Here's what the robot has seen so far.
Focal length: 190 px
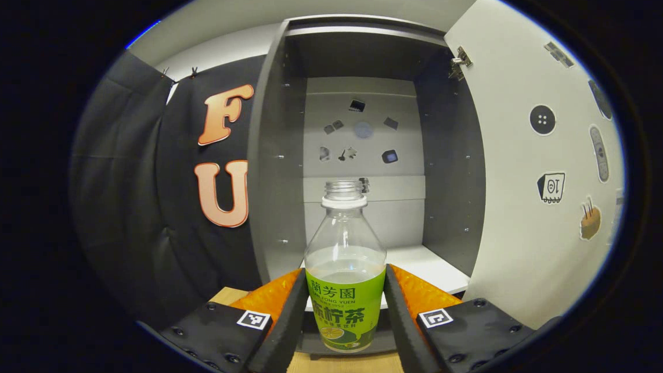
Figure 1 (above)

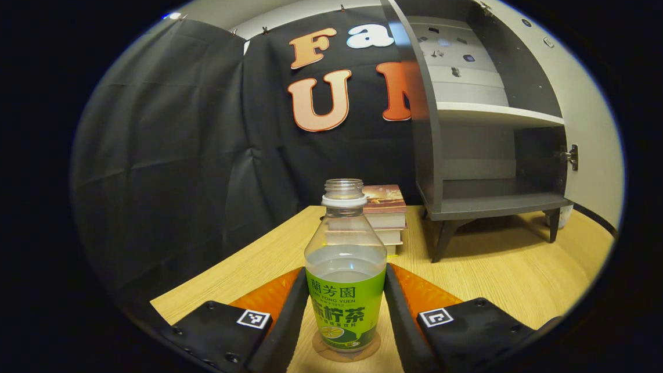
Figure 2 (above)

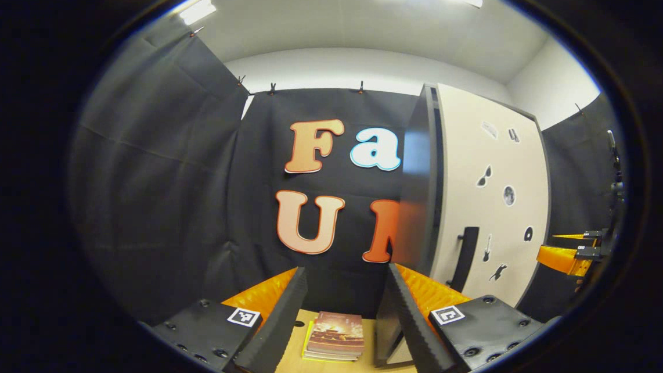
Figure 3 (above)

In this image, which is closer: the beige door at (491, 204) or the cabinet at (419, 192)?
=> the beige door
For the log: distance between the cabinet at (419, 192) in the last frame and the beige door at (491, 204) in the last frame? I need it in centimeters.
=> roughly 16.7 cm
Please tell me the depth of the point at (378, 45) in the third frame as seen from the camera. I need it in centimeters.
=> roughly 116.9 cm
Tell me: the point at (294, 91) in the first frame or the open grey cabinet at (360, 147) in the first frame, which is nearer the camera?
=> the point at (294, 91) in the first frame
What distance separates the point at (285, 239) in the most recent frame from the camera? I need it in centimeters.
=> roughly 80.7 cm
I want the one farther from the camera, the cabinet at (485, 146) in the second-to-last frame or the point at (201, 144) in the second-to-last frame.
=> the point at (201, 144) in the second-to-last frame
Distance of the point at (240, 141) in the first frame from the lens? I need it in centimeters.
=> roughly 68.0 cm
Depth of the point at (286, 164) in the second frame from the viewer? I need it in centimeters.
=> roughly 92.7 cm
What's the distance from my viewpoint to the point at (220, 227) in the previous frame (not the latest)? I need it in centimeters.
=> roughly 69.0 cm
